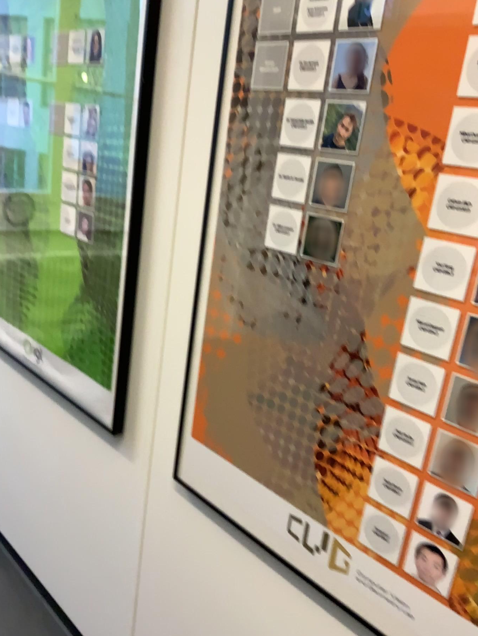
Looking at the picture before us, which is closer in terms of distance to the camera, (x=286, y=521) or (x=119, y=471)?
(x=286, y=521)

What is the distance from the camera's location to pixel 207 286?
3.75ft

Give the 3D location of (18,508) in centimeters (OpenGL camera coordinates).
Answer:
(-78, -68, -203)

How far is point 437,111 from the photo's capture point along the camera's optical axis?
0.78 m

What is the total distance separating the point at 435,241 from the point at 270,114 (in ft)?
1.23

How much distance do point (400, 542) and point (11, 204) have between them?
144 centimetres

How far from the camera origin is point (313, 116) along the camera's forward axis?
0.92 meters

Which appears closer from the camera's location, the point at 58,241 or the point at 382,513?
the point at 382,513

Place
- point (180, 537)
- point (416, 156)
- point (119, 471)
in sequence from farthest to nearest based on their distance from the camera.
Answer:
point (119, 471) → point (180, 537) → point (416, 156)

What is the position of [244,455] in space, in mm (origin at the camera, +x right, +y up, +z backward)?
(10, -273, -1132)

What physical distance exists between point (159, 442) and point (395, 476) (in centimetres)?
63

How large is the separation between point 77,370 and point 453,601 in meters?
1.07

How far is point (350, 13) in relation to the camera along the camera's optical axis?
850 millimetres

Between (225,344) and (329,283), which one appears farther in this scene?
(225,344)

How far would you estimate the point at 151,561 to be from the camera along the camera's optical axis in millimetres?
1447

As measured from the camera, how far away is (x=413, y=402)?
86cm

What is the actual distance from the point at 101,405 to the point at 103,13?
95 centimetres

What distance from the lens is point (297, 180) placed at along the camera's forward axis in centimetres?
96

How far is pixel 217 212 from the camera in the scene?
1098 millimetres

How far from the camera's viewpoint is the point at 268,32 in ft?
3.16

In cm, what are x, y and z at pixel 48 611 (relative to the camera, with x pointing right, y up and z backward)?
(-64, -98, -191)

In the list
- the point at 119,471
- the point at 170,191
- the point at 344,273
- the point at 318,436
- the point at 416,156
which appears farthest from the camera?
the point at 119,471

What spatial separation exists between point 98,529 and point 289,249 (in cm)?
108
